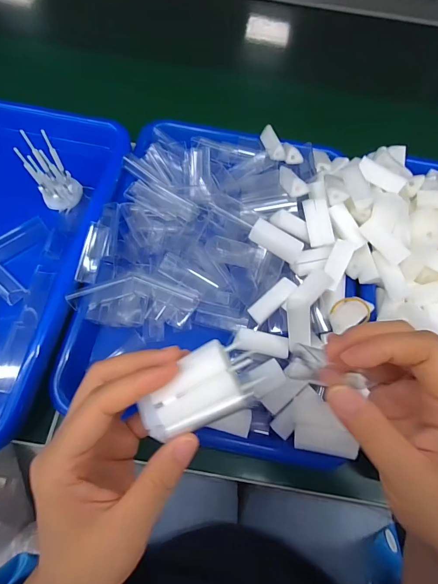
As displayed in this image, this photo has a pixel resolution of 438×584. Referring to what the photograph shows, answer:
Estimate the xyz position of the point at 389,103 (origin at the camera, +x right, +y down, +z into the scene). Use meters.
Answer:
(0.391, -0.433, 0.744)

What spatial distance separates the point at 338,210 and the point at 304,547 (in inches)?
13.91

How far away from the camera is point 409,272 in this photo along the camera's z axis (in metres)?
0.310

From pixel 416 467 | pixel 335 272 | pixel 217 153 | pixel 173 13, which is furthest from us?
pixel 173 13

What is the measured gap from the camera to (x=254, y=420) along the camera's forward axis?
0.894 ft

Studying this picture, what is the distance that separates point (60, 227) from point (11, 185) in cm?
18.8

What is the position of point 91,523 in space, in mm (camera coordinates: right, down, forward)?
(-62, 112, 168)

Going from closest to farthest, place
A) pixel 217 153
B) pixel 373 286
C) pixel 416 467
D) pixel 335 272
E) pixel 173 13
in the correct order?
pixel 416 467
pixel 335 272
pixel 373 286
pixel 217 153
pixel 173 13

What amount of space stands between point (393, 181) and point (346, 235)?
0.231 ft

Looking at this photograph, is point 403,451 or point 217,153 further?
point 217,153

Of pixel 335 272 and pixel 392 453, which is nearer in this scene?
pixel 392 453

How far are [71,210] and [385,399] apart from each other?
1.042 feet

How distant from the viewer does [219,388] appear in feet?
0.613

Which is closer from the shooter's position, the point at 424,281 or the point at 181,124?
the point at 424,281

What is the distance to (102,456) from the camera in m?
0.206

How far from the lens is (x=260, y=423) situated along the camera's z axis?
274mm

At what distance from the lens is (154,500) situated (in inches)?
7.06

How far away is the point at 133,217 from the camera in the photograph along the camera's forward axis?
0.326m

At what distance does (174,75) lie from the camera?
0.603 meters

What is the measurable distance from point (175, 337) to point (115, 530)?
0.162 meters

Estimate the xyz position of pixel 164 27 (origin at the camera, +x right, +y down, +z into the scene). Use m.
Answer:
(-0.097, -0.472, 0.556)

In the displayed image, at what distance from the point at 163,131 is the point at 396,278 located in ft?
0.946

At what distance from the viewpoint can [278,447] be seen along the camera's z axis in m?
0.275
